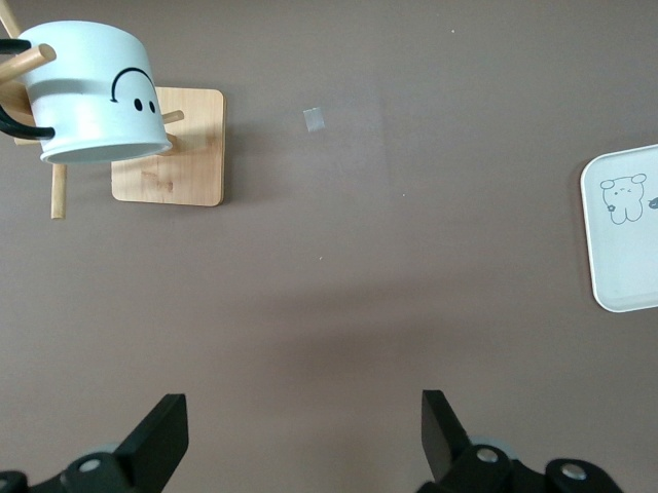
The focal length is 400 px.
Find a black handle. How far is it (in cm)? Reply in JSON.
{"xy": [39, 133], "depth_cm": 27.3}
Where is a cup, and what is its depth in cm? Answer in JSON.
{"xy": [95, 105], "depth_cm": 28.2}
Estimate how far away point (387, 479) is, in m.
0.61
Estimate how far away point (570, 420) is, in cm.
57.8
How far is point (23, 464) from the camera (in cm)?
64.3
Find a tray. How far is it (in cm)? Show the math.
Location: (620, 180)
Opposite edges: (619, 152), (619, 311)
Size in the image = 311 − 152 = 159 px
Real size ≈ 21.8 cm
Distance = focal length × real size / size in the image = 400 × 21.8 / 159 = 54.8 cm
